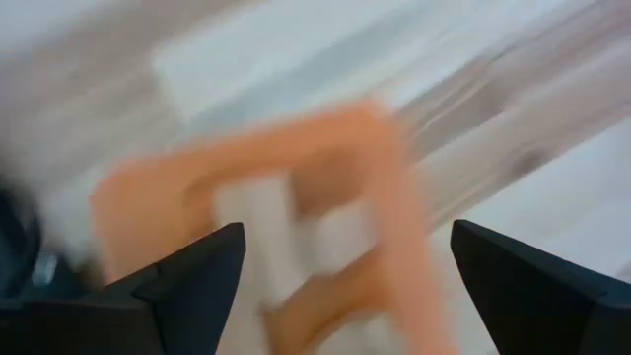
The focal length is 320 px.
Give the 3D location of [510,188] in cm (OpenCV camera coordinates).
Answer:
(12.6, 0.5, 20.9)

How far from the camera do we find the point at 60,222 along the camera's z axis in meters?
0.185

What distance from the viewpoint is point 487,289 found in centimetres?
8.7

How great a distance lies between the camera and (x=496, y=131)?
0.208m

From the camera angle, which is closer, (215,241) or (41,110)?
(215,241)

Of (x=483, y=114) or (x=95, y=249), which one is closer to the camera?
(x=95, y=249)

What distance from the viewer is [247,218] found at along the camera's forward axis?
19.4 cm

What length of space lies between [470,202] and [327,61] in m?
0.128

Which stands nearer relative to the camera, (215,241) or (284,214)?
(215,241)

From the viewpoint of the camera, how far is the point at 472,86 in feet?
0.675

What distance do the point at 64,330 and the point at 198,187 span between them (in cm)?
15.6

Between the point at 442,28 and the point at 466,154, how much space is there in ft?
0.270

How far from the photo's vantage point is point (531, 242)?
211 millimetres

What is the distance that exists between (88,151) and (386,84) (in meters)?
0.183

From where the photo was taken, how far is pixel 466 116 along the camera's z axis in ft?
0.675

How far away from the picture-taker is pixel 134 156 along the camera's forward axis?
18.7 centimetres

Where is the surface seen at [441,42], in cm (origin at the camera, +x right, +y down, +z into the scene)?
(7.8, -8.8, 20.3)

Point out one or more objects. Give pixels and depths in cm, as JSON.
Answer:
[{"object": "orange tray", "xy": [395, 197], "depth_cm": 20.2}]
